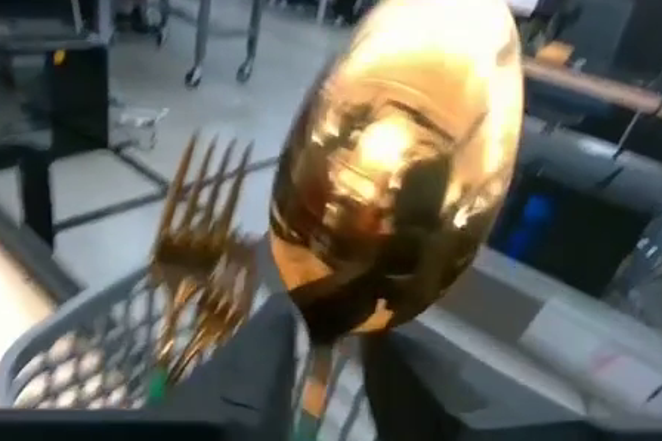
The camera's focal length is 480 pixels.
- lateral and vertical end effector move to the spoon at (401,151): Right 0.7 centimeters, up 4.2 centimeters.
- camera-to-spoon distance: 7.0 centimeters.
